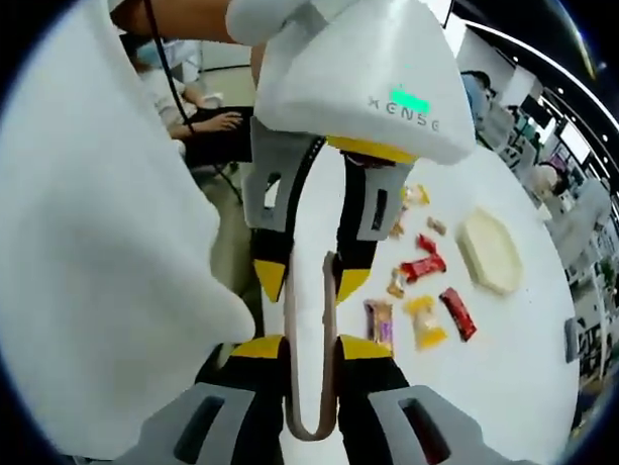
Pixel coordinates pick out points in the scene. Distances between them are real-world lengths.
<question>how far away is point column 328, row 159 from point column 366, row 316
Roughly is fine.</question>
<answer>Straight line: 316 millimetres.</answer>
<question>Which of the two, point column 328, row 159 or point column 366, row 316, is further from the camera?</question>
<answer>Point column 328, row 159 is farther.</answer>
<question>I'm checking: point column 445, row 249 further than 760 millimetres from the camera? True or false?</question>
<answer>False</answer>
<question>Looking from the camera, how much further away is point column 397, row 241 than point column 397, row 375? Roughly is fine.</question>
<answer>Looks like 272 millimetres.</answer>
<question>Which sits closer to the camera, point column 362, row 306 or point column 206, row 125, in this frame?</question>
<answer>The nearer one is point column 362, row 306.</answer>
<question>distance point column 206, row 125 and point column 445, row 249
Roughly is fine.</question>
<answer>The distance is about 1009 millimetres.</answer>
